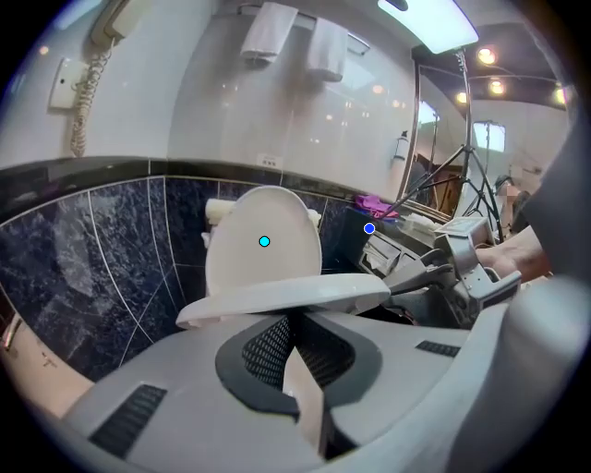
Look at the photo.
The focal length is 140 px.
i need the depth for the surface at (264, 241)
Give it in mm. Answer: 397
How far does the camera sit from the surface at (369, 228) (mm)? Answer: 532
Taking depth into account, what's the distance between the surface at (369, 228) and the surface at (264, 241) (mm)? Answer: 423
